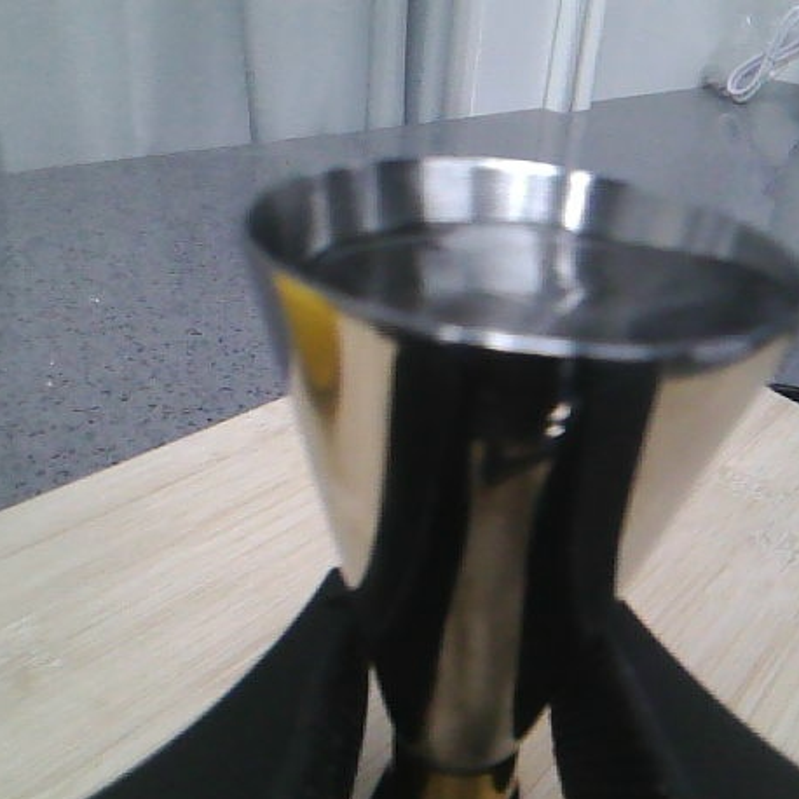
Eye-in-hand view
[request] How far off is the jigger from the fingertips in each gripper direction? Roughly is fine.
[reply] right: 3 millimetres, up: 54 millimetres, back: 45 millimetres
